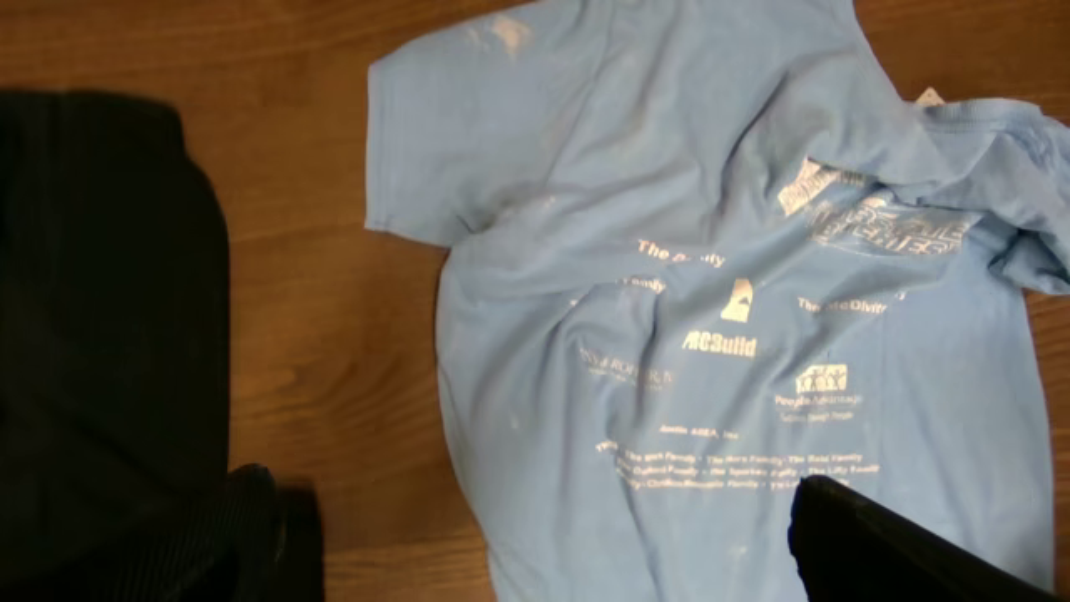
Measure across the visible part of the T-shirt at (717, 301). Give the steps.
Physical size ~ 41.9 cm
Endpoints: (438, 301), (1022, 301)
Size in the image = 1022 - 438 = 584 px
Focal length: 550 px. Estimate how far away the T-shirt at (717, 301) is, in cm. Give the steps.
Distance = focal length * physical size / size in the image = 550 * 41.9 / 584 = 39.5 cm
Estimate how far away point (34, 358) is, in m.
0.331
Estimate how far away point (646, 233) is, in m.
0.373
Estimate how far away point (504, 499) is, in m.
0.358
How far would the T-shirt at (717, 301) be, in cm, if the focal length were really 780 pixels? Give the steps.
Distance = focal length * physical size / size in the image = 780 * 41.9 / 584 = 56.0 cm
